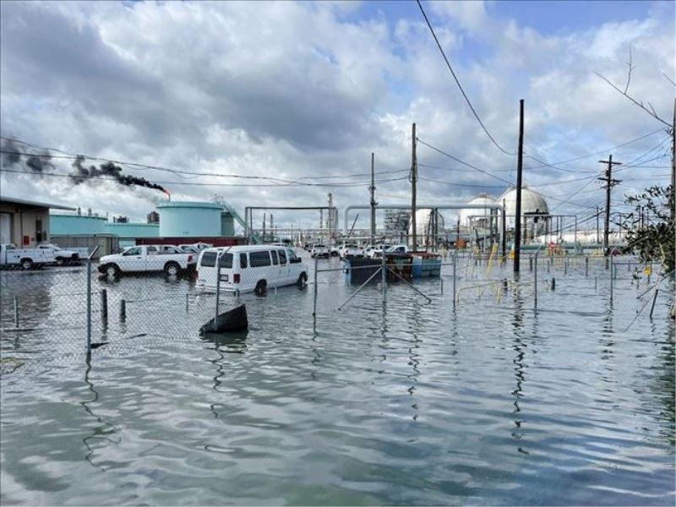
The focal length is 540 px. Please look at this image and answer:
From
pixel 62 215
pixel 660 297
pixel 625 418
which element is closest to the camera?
pixel 625 418

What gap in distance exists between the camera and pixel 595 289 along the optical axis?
22469 mm

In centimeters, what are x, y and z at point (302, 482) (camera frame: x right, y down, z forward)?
(-31, 203, 474)

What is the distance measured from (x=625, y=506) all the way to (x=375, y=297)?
15.6 meters

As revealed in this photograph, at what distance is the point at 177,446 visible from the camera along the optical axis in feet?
18.0

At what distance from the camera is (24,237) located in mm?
41062

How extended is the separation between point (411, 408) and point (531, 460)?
178 centimetres

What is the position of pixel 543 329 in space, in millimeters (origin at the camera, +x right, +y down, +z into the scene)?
(4866, 1788, 12688)

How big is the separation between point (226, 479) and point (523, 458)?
2.83 metres

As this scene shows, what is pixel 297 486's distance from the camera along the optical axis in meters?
4.69

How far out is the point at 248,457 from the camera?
5246 mm

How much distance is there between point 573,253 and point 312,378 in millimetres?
55206

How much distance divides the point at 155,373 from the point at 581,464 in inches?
240

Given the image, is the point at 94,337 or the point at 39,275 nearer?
the point at 94,337

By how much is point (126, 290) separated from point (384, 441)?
62.9ft

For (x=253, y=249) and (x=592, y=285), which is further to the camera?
(x=592, y=285)

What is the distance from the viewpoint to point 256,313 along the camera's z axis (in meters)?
15.1

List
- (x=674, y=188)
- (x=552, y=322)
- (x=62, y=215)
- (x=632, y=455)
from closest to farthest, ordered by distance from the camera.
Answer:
1. (x=632, y=455)
2. (x=674, y=188)
3. (x=552, y=322)
4. (x=62, y=215)

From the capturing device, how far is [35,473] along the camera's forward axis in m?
4.91

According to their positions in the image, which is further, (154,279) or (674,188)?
(154,279)

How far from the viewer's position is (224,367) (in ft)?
28.8

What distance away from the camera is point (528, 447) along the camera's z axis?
17.9ft

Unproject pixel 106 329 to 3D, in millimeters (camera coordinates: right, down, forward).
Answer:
(-5270, 1744, 12234)
